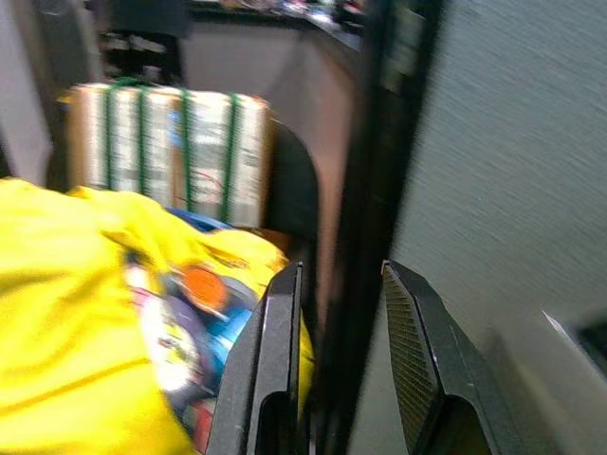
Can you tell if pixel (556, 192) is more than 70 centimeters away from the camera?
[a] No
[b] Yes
a
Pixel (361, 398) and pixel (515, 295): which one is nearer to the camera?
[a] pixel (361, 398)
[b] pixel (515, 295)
b
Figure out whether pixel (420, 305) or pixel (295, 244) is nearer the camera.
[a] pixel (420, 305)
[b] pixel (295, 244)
a
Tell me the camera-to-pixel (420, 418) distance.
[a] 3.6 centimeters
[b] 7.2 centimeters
b
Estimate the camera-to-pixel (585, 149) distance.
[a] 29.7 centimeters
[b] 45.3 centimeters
a
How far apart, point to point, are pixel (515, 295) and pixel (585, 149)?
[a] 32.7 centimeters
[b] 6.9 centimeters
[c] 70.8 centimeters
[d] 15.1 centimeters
d
